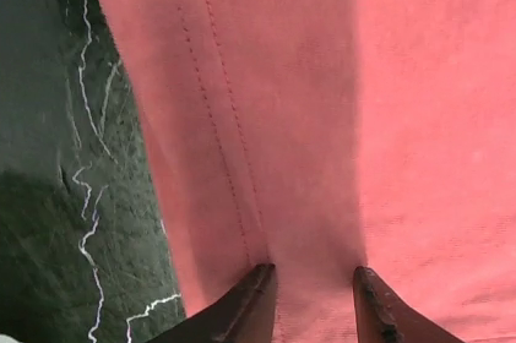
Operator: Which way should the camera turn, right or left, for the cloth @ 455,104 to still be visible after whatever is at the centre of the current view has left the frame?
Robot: Right
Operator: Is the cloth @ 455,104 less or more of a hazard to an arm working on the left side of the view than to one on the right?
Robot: Less
